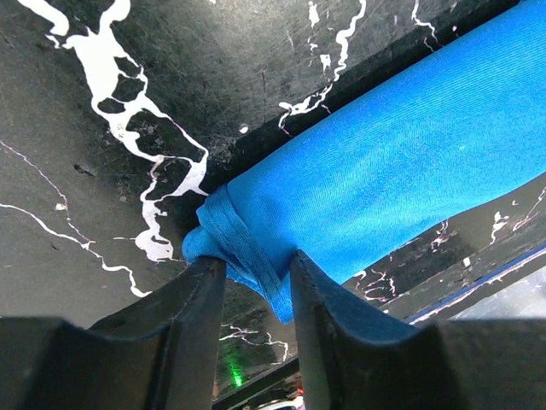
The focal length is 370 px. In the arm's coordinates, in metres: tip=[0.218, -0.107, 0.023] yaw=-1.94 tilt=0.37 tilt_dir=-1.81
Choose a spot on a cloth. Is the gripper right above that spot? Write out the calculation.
Cloth: pixel (468, 124)
Going straight down, the gripper lands at: (256, 252)
Offset right in the image ≈ 0.070 m
Offset up in the image ≈ 0.052 m
Image right, in the arm's axes = (cos(yaw), sin(yaw)) = (cos(-1.94), sin(-1.94)) = (-0.361, -0.933)
Image up, in the arm's axes = (-sin(yaw), cos(yaw)) = (0.933, -0.361)
Move = offset right × image right + offset up × image up = 0.070 × (-0.361, -0.933) + 0.052 × (0.933, -0.361) = (0.023, -0.084) m
Goal = tip + move = (0.218, -0.107) + (0.023, -0.084) = (0.241, -0.191) m
Distance to move = √(0.023² + (-0.084)²) = 0.087 m
Lined up (within 0.02 m)? 0.087 ≥ 0.02, so no
